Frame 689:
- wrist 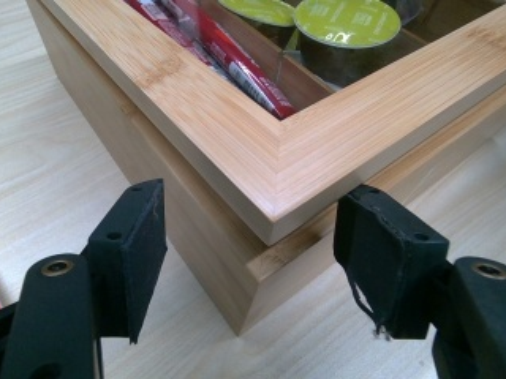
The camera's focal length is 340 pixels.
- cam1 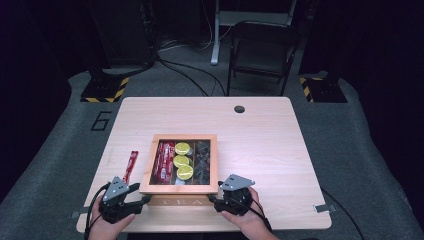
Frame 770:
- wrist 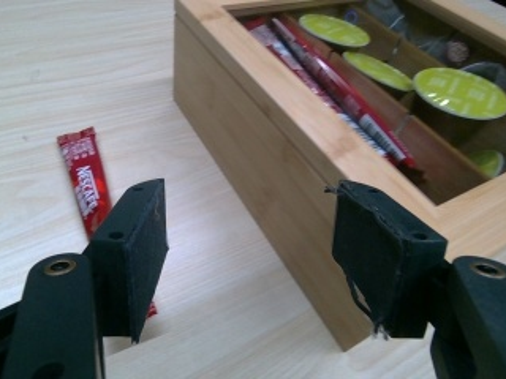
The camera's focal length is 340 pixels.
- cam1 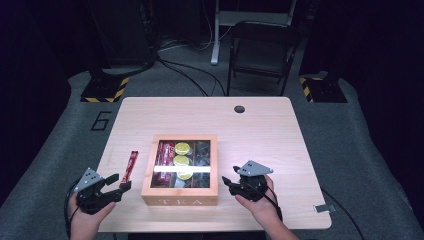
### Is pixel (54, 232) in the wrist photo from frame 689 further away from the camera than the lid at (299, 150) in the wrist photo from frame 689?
yes

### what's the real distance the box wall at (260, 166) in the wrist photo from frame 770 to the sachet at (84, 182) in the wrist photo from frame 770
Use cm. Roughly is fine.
approximately 11 centimetres

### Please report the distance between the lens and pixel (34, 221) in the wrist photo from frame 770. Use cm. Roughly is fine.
approximately 20 centimetres

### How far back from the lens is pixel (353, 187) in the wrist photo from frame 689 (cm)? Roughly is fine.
approximately 9 centimetres

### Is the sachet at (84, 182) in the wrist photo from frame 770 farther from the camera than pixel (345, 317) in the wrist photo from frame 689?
yes

